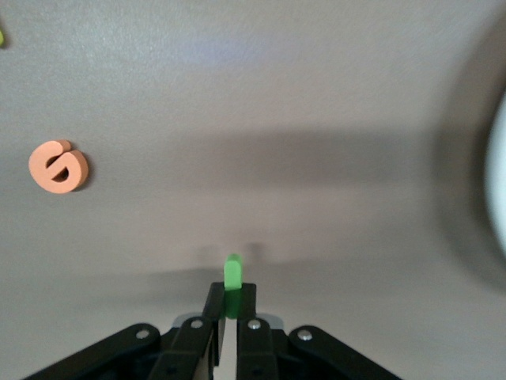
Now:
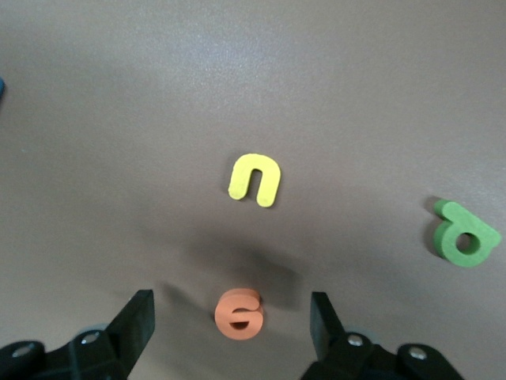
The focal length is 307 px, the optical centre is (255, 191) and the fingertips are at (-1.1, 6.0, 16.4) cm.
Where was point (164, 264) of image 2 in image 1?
out of view
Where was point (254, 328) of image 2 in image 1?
[74, 179]
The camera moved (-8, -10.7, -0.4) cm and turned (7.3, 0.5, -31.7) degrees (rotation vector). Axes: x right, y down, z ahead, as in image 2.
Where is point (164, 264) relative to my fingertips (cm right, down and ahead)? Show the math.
Same point in image 1: out of view, so can't triangulate
Depth: about 16.6 cm
Right of the camera = (x - centre x) * depth / focal length = (164 - 255) * 16.6 / 307 = -4.9 cm
Down from the camera = (y - centre y) * depth / focal length = (264 - 191) * 16.6 / 307 = 3.9 cm
Offset = (right, down, depth) - fingertips = (-4.9, 3.9, 16.6) - (-1.1, 6.0, 16.4) = (-3.8, -2.1, 0.2) cm
Between the fingers? no
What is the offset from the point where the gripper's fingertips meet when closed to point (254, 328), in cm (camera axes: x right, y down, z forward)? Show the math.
Same point in image 1: (74, 179)
Lens distortion: small
With the camera's turn undone = (74, 179) rotated by (-7.3, -0.5, 31.7) degrees = (96, 123)
Shift in y = 123 - 328 = -205 px
Pixels from centre = 123 - 191 = -68 px
Depth = (focal length * move down - pixels from centre * move ahead) / shift = (307 * (-10.7) - (-68) * (-0.4)) / (-205) = (-3284.9 - 27.2) / (-205) = -3312.1 / (-205) = 16.2 cm
Right of the camera = (x - centre x) * depth / focal length = (254 - 255) * 16.2 / 307 = -0.1 cm
Down from the camera = (y - centre y) * depth / focal length = (328 - 191) * 16.2 / 307 = 7.2 cm
Offset = (right, down, depth) - fingertips = (-0.1, 7.2, 16.2) - (-1.1, 6.0, 16.4) = (1.0, 1.2, -0.2) cm
Between the fingers? maybe
